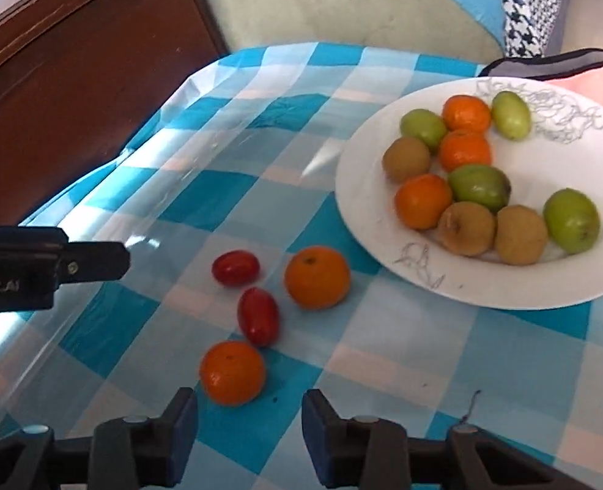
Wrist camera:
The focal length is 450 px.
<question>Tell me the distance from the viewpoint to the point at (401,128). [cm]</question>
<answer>I'd say 28.5 centimetres.</answer>
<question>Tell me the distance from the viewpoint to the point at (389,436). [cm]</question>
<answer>I'd say 8.5 centimetres.</answer>
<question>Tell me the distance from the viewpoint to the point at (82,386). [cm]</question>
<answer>I'd say 23.4 centimetres.</answer>
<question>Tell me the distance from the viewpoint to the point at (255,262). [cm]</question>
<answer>I'd say 24.7 centimetres.</answer>
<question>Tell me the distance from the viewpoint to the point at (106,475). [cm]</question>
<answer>I'd say 6.4 centimetres.</answer>
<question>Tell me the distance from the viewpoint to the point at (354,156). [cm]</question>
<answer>I'd say 28.7 centimetres.</answer>
